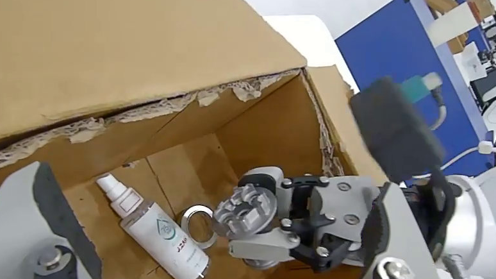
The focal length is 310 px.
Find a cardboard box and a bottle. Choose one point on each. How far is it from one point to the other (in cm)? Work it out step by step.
Cardboard box: pixel (173, 88), depth ≈ 19.0 cm
Bottle: pixel (153, 229), depth ≈ 28.9 cm
Difference across the image ≈ 11.2 cm
Depth difference = 28.9 - 19.0 = 9.9 cm
Straight-line distance = √(difference across the image² + depth difference²) = √(11.2² + 9.9²) = 14.9 cm
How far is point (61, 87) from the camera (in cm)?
14.8
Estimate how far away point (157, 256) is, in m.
0.294
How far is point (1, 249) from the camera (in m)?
0.079
